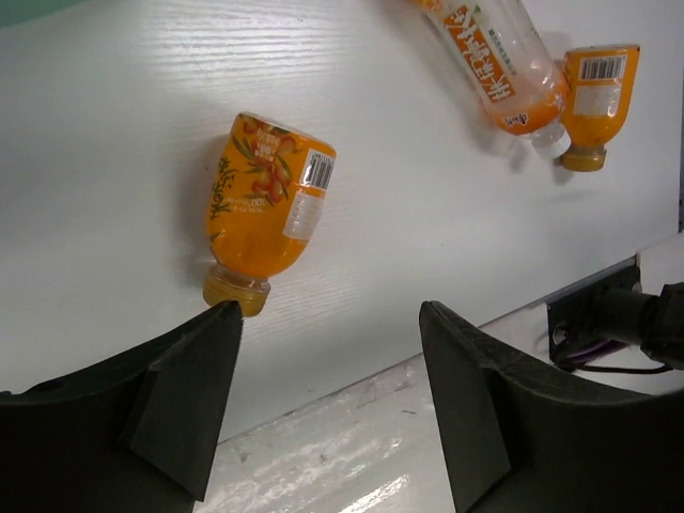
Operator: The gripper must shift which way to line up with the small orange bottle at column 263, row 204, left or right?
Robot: left
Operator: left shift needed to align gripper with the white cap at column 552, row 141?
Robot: no
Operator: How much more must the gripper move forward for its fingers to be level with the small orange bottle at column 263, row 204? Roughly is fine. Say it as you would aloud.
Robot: nine centimetres
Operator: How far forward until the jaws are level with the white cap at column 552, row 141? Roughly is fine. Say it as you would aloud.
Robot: twenty-four centimetres
